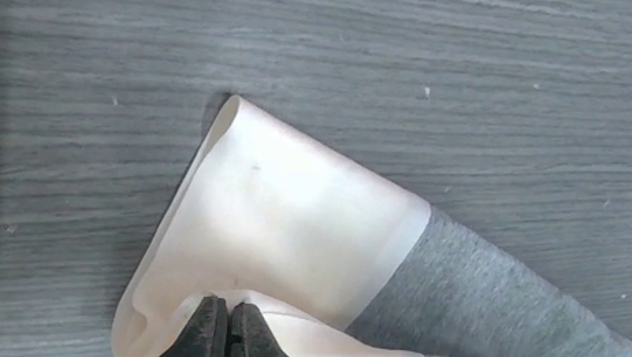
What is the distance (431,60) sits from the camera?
0.627ft

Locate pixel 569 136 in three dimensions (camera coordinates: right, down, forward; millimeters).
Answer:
(90, -14, 228)

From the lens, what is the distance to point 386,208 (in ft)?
0.64

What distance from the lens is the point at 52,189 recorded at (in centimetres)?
14.6

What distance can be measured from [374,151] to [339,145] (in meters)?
0.01

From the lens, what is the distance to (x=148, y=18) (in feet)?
0.48

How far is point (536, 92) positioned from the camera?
215mm

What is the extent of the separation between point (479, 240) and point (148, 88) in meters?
0.13

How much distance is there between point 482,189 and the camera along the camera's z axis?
0.706ft

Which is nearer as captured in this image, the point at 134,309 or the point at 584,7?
the point at 134,309

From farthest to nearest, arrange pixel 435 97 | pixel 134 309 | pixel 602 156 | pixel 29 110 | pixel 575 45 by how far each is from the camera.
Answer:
1. pixel 602 156
2. pixel 575 45
3. pixel 435 97
4. pixel 134 309
5. pixel 29 110

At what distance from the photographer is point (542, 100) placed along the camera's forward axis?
0.22 m

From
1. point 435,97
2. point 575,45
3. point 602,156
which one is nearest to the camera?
point 435,97

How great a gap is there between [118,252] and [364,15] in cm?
9.7

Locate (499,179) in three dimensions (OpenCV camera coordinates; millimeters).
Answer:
(63, 1, 218)

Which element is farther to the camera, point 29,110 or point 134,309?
point 134,309

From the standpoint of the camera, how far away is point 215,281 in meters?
0.17

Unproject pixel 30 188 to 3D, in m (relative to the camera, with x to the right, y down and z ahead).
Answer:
(-0.073, 0.002, 0.143)

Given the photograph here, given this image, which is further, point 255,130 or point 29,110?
point 255,130

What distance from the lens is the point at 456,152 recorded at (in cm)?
20.5

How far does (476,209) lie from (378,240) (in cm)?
4.2

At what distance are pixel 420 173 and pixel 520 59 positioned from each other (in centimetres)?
4.9

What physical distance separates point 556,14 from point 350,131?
0.265ft
